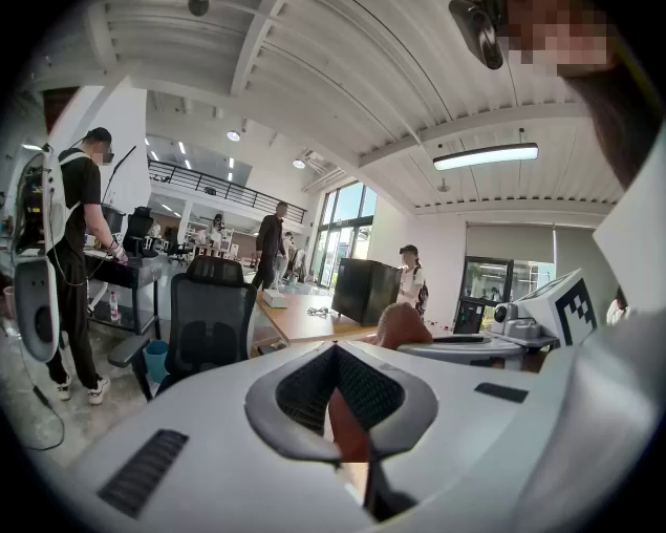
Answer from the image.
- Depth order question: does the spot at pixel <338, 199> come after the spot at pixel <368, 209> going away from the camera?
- Yep.
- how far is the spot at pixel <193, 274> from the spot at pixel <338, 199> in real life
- 6.2 metres.
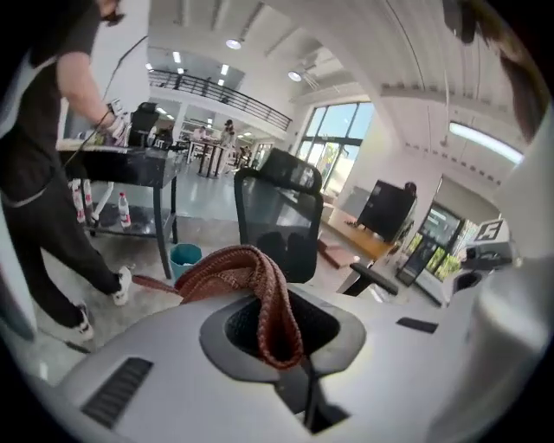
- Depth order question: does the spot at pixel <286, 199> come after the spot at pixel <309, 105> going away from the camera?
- Nope.
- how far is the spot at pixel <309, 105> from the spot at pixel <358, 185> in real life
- 4.7 metres.
